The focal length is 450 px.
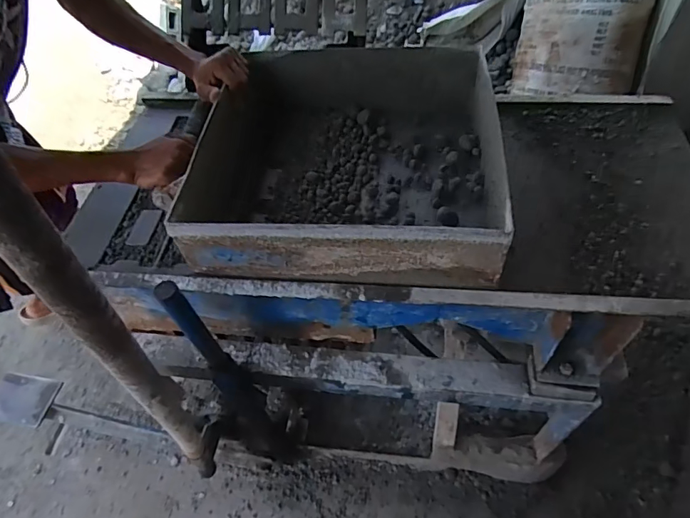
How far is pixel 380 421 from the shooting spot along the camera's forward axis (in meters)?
1.375

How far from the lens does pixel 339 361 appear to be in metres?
0.873

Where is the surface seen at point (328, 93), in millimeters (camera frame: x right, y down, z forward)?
(-33, -339, 927)

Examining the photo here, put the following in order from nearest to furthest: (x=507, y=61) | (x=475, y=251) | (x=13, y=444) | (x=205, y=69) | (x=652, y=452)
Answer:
1. (x=475, y=251)
2. (x=205, y=69)
3. (x=652, y=452)
4. (x=13, y=444)
5. (x=507, y=61)

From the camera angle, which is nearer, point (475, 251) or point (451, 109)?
point (475, 251)

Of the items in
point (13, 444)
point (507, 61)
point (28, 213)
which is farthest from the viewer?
point (507, 61)

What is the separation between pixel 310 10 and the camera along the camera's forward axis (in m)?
0.981

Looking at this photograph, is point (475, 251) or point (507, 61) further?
point (507, 61)

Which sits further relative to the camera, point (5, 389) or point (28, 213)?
point (5, 389)

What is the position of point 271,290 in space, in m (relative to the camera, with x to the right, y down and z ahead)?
(-0.107, 0.046, 0.670)

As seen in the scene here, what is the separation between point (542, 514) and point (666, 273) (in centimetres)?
86.6

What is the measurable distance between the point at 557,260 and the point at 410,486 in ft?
2.847

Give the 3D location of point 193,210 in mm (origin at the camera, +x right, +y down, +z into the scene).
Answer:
(-224, -72, 682)

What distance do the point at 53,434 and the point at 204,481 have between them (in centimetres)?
55.1

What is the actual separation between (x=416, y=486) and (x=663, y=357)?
0.900 m

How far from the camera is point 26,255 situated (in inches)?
12.81

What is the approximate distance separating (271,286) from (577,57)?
1.674 metres

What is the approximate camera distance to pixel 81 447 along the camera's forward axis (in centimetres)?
144.9

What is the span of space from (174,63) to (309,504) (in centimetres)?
115.4

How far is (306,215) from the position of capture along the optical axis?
78.3 centimetres

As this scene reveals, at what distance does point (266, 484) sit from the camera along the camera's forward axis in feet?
4.284

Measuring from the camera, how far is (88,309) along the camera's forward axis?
0.412 metres

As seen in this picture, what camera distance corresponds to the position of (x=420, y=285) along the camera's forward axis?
0.664 meters
